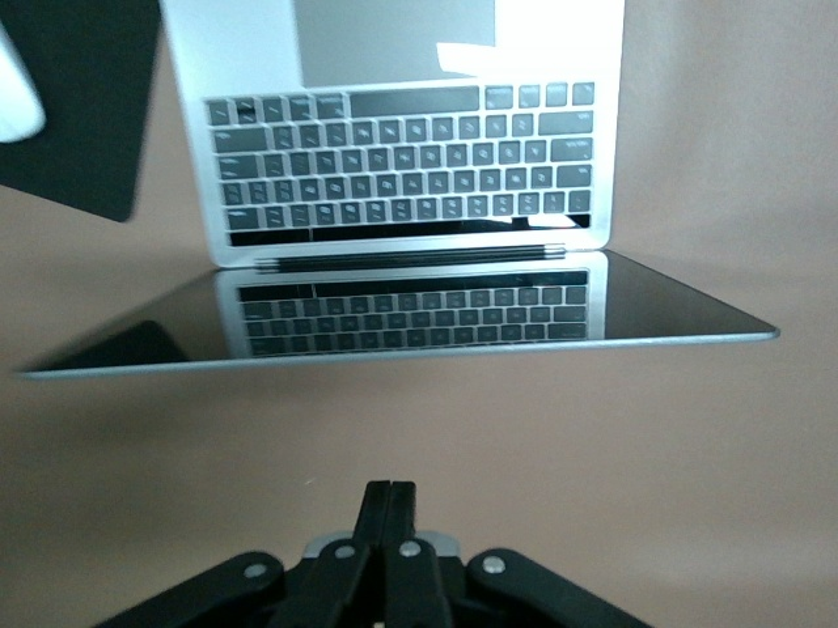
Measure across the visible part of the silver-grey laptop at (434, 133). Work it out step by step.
Actual size ≈ 30.1 cm
Edge pixels: (189, 133), (614, 133)
Size in the image = 614 - 189 = 425 px
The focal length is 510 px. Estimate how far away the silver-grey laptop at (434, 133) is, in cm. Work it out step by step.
Distance from the camera = focal length × actual size / size in the image = 510 × 30.1 / 425 = 36.1 cm
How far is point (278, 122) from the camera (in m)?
0.35
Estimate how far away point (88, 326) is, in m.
0.41
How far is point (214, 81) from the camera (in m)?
0.34
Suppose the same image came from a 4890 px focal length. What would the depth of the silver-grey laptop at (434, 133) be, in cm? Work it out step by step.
Distance from the camera = focal length × actual size / size in the image = 4890 × 30.1 / 425 = 346.3 cm
